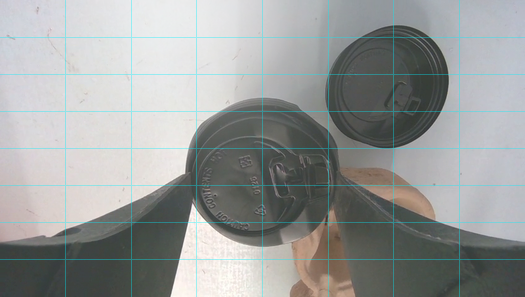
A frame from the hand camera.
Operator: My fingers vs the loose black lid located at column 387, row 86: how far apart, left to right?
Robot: Just about 103 mm right.
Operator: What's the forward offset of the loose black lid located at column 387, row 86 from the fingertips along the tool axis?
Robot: That'd be 96 mm.
